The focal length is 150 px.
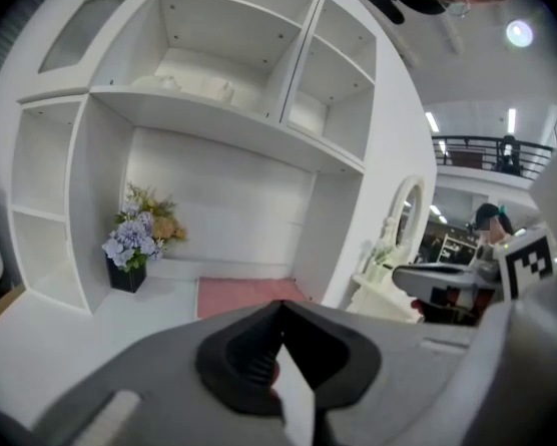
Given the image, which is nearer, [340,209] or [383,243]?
[340,209]

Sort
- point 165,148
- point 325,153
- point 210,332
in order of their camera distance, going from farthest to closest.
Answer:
1. point 165,148
2. point 325,153
3. point 210,332

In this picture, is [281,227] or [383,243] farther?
[383,243]

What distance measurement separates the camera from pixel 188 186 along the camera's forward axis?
1.427 feet

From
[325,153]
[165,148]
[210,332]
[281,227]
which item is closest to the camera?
[210,332]

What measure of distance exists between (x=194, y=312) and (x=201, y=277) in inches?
6.65

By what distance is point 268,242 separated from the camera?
59.9 centimetres

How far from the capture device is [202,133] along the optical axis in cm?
36.9

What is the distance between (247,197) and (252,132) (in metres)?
0.244

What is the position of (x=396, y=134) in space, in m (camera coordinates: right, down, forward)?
(0.788, -0.593, 0.786)

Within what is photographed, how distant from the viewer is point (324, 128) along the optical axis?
1.832 ft

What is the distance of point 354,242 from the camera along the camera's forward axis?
82.0cm

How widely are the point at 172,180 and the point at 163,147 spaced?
109mm

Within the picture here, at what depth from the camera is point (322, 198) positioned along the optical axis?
55.5cm

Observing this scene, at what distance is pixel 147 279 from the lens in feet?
1.303

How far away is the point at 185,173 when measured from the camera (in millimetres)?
421

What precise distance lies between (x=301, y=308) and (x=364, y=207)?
2.774ft

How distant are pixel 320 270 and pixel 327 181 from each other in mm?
323

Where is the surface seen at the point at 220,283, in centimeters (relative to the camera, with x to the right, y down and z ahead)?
(-20.7, 21.7, 50.0)

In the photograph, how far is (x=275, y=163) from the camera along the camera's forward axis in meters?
0.531

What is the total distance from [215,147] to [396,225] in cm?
113.2

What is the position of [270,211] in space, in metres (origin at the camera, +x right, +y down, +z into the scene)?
(-0.028, -0.042, 0.573)

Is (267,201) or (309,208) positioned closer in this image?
(267,201)
